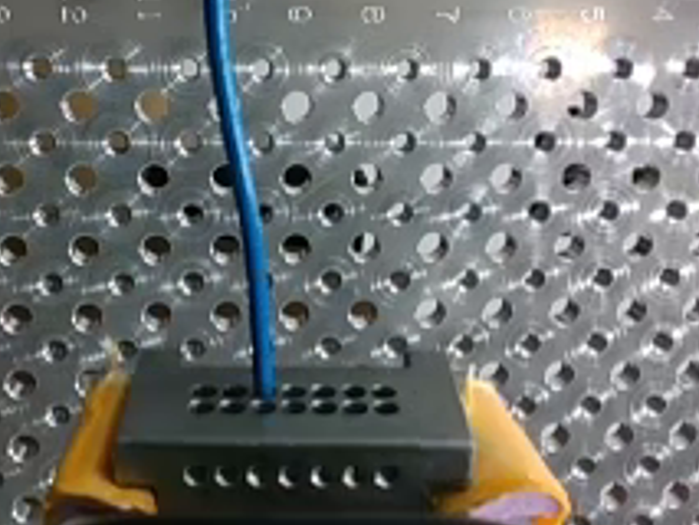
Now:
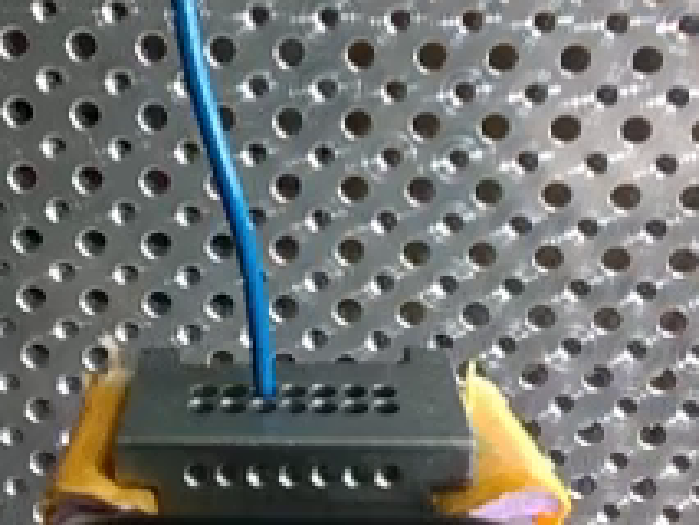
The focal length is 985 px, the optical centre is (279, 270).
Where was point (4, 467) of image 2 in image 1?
out of view
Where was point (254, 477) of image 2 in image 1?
moved
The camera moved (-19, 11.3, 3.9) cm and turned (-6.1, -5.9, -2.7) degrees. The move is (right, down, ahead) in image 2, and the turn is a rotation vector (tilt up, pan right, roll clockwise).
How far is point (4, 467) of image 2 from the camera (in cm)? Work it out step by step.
Match in image 1: out of view, so can't triangulate
Estimated depth ~ 33.6 cm
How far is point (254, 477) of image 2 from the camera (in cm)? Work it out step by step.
Match in image 1: it moved, so can't triangulate
Estimated depth ~ 11.5 cm
